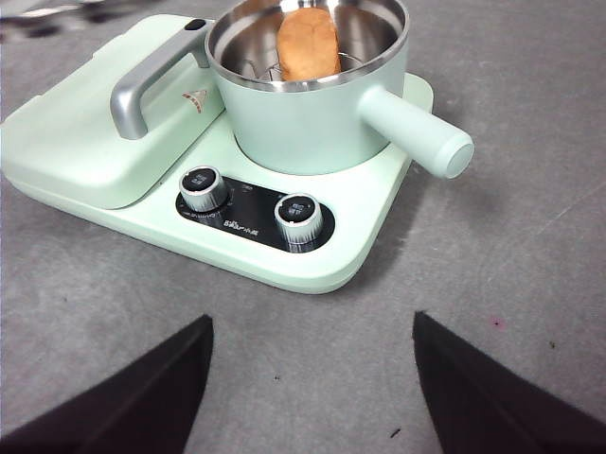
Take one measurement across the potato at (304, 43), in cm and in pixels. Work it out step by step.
Real size ≈ 4.9 cm
Edges: (276, 48), (337, 39)
Apparent size = sqrt((337 - 276)^2 + (48 - 39)^2) = 62 px
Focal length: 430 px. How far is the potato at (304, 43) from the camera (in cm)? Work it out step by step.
Distance = focal length * real size / apparent size = 430 * 4.9 / 62 = 34.0 cm
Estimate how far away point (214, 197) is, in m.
0.330
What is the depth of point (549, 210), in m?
0.368
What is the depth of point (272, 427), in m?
0.282
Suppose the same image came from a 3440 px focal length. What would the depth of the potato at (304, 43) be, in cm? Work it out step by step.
Distance = focal length * real size / apparent size = 3440 * 4.9 / 62 = 271.9 cm
